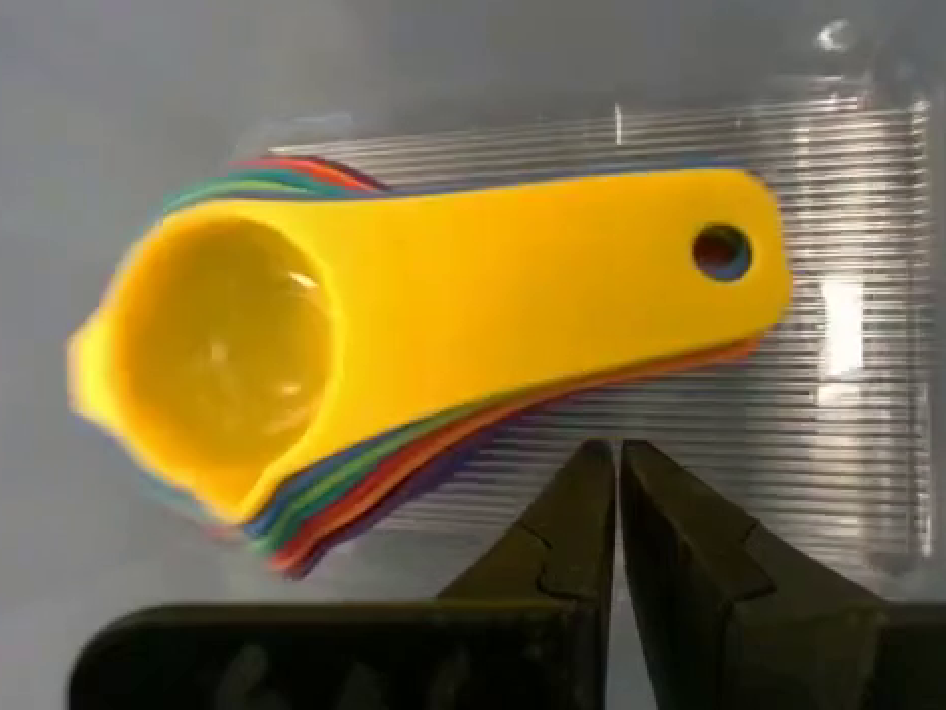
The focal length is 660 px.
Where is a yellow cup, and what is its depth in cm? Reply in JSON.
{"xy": [305, 323], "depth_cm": 12.7}
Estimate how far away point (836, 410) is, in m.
0.166
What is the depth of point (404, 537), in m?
0.192
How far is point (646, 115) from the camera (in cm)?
18.0
